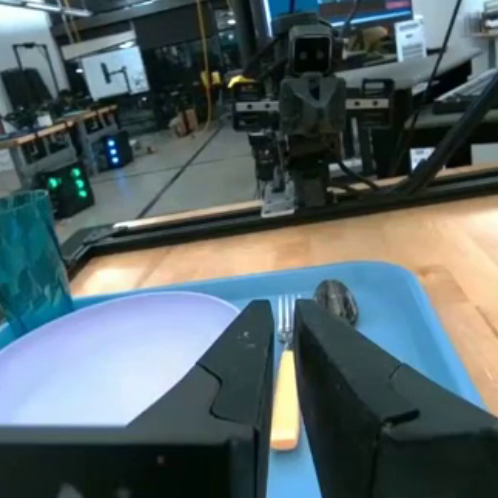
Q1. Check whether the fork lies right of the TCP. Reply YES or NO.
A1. YES

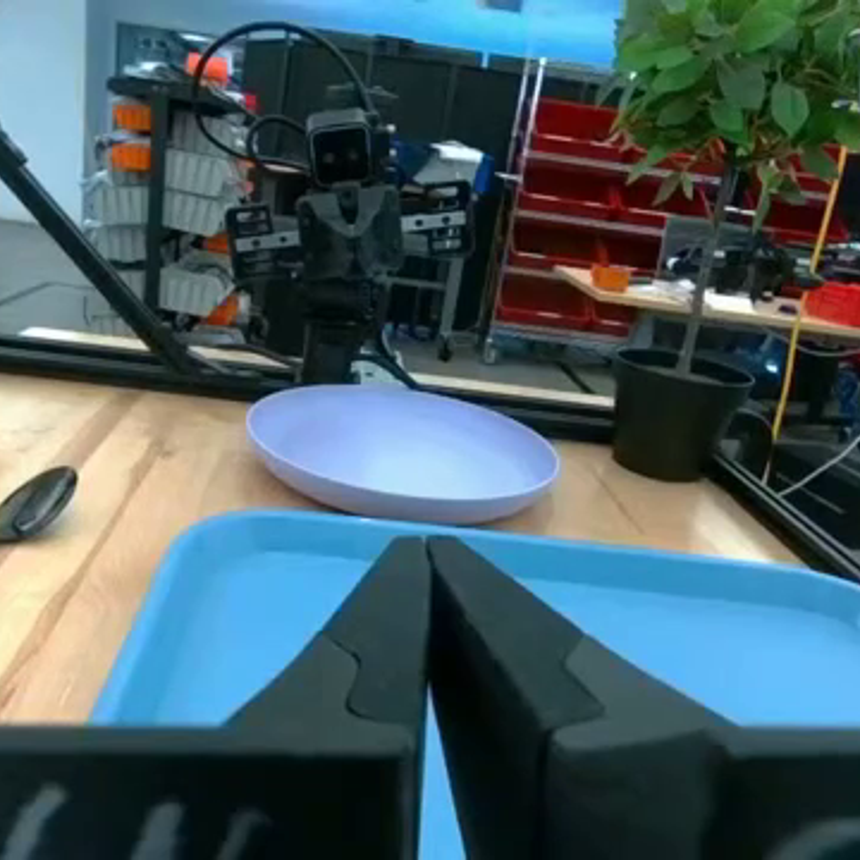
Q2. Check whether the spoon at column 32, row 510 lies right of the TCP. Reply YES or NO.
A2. NO

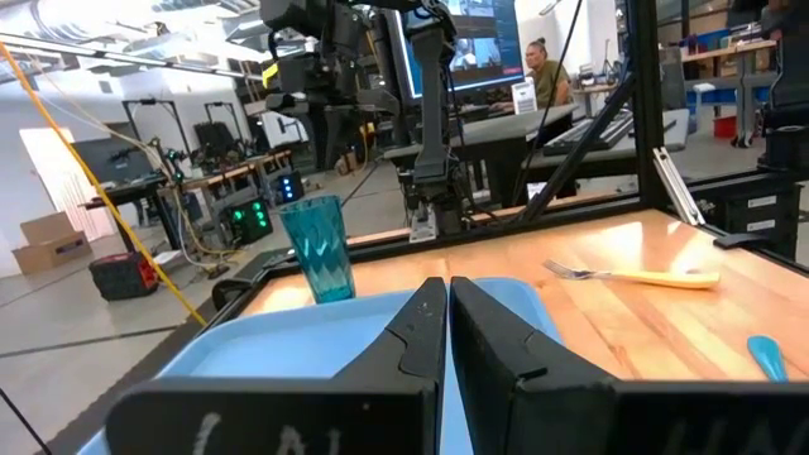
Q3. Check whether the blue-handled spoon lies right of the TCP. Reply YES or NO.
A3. YES

